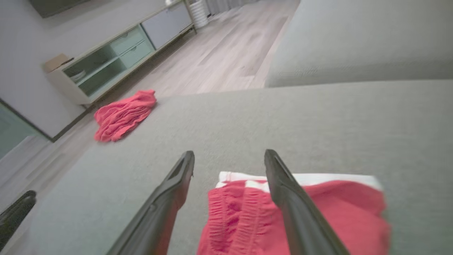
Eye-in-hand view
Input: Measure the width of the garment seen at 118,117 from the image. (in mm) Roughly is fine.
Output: 162 mm
